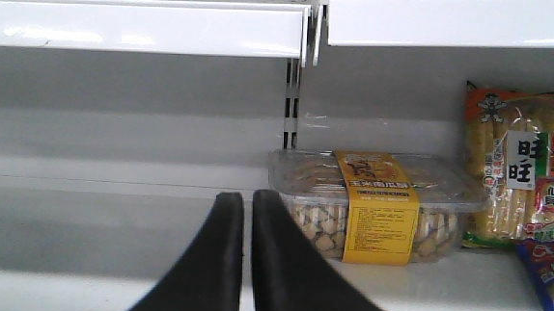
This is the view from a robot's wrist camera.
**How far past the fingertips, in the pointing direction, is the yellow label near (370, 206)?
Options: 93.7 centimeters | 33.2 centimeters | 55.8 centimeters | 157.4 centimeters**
33.2 centimeters

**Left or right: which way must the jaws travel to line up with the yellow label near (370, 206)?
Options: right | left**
right

